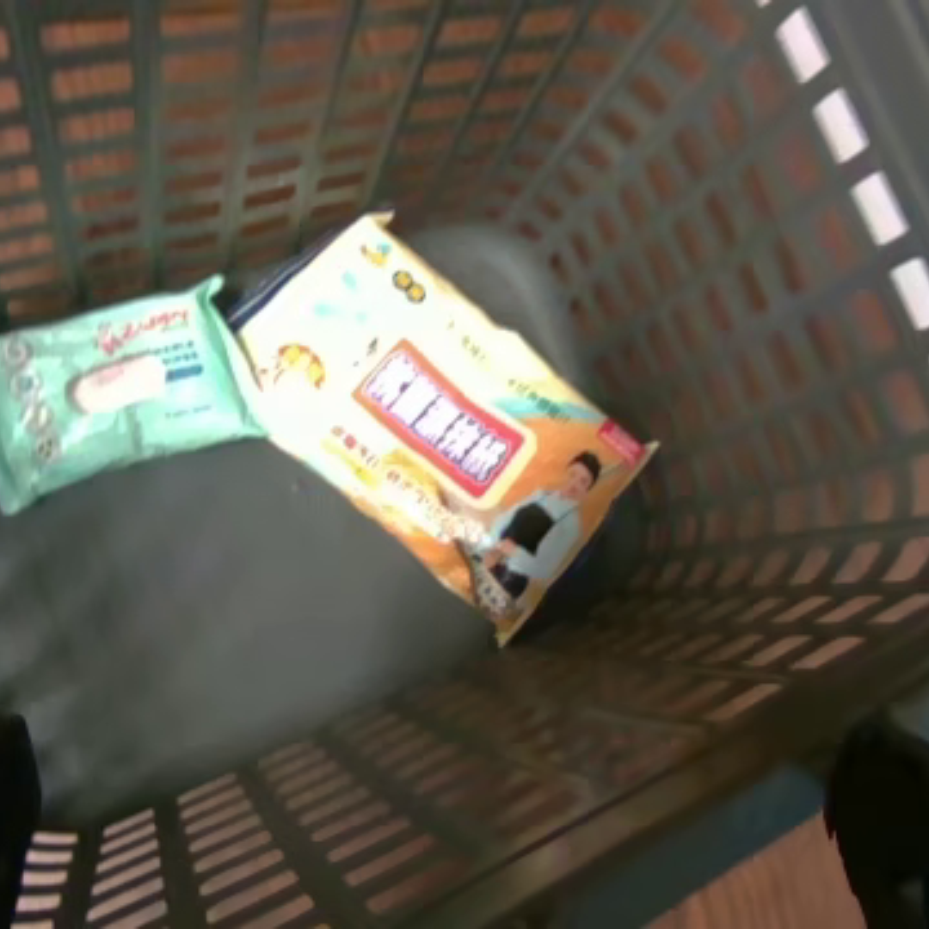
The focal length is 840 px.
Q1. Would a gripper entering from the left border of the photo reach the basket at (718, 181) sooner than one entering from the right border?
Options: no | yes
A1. no

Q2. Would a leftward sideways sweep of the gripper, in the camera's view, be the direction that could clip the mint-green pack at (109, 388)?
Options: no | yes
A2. yes

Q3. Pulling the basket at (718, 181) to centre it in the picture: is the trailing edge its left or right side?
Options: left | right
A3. right

